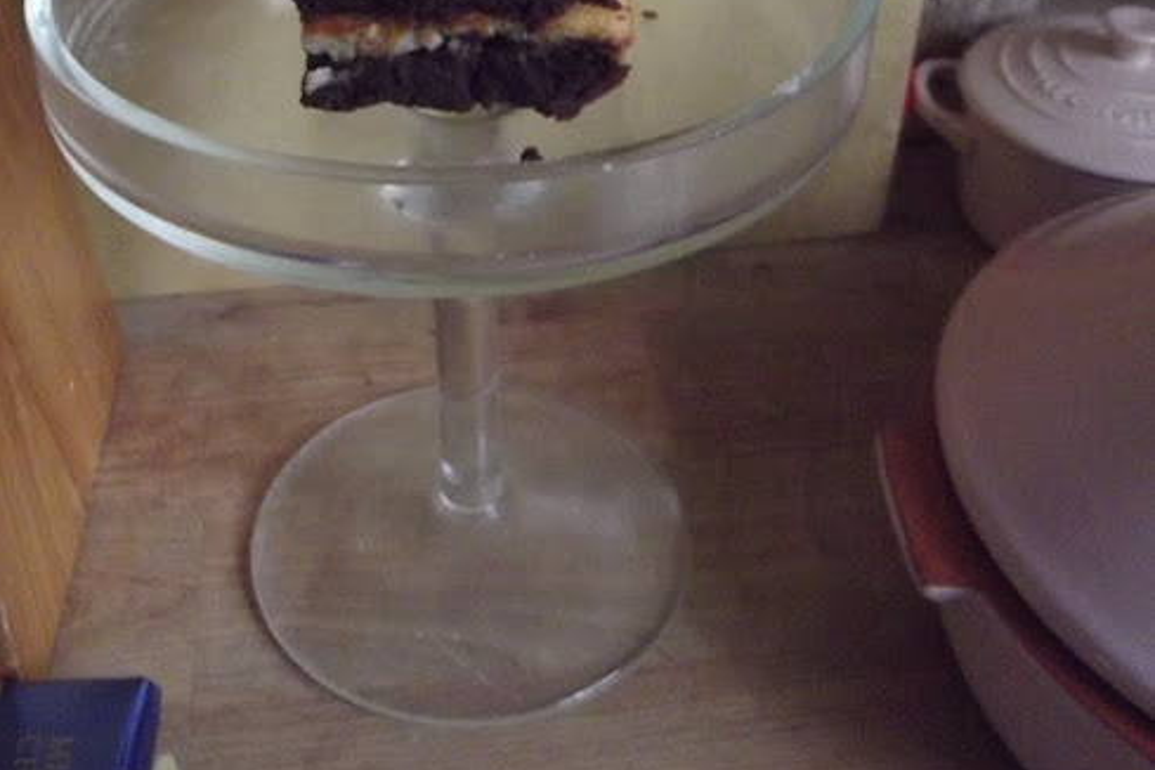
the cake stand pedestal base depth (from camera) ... 0.556 meters
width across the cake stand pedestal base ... 0.105 meters
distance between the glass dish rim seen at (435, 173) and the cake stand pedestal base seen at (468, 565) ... 0.167 meters
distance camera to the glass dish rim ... 0.423 meters
